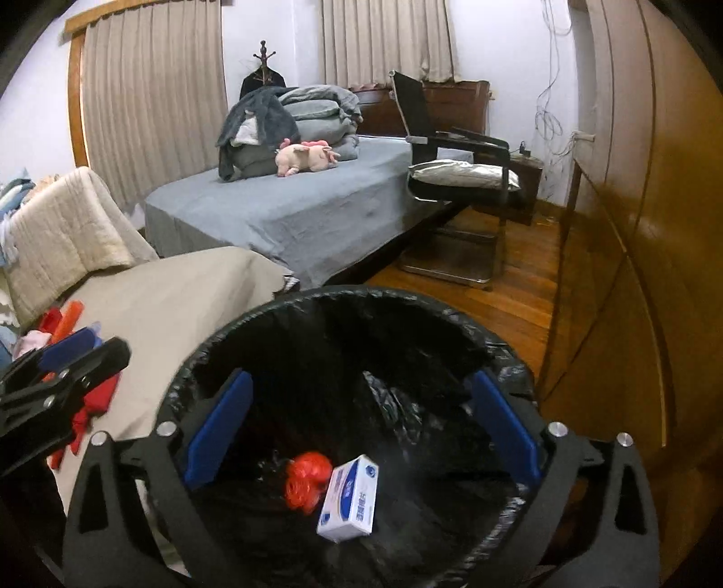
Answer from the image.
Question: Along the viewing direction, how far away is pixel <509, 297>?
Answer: 111.0 cm

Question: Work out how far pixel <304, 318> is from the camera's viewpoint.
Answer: 32.2 cm

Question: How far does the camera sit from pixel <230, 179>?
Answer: 138.7 cm

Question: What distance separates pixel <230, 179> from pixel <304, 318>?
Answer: 146.4 cm

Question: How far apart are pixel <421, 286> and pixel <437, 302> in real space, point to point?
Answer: 92.9 cm

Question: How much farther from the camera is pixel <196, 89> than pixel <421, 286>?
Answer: 48.3 cm

